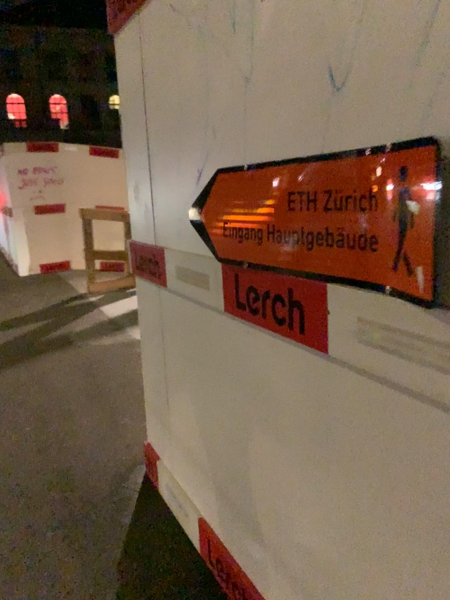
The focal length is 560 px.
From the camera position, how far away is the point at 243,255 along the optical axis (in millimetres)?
1375

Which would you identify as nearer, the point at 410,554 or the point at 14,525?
the point at 410,554

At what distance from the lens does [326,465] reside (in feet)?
4.03

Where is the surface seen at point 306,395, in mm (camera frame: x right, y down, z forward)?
(183, 216, 1265)

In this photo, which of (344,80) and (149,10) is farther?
(149,10)

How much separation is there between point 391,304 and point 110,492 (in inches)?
77.6

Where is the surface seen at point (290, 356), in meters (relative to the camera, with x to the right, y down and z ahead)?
(0.15, 0.13, 1.31)

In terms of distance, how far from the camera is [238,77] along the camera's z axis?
1.33 meters

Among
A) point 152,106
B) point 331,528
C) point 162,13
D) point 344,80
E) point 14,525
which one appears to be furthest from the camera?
point 14,525

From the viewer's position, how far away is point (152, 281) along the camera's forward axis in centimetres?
219

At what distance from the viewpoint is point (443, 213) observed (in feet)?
2.65

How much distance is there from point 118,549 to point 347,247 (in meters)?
1.63

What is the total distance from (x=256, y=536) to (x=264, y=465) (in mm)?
258

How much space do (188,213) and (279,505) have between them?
2.80 feet

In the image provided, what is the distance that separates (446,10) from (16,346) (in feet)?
15.8

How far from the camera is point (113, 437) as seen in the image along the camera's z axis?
10.1 ft

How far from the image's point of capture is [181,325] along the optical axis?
6.58ft

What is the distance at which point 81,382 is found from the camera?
395cm

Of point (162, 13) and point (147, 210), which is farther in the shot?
point (147, 210)

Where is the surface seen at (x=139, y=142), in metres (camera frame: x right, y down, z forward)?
(-0.32, -0.59, 2.09)

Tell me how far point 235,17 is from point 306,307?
2.27 ft

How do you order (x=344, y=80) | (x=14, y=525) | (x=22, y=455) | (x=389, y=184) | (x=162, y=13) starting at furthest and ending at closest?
(x=22, y=455)
(x=14, y=525)
(x=162, y=13)
(x=344, y=80)
(x=389, y=184)

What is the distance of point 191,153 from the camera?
168 cm
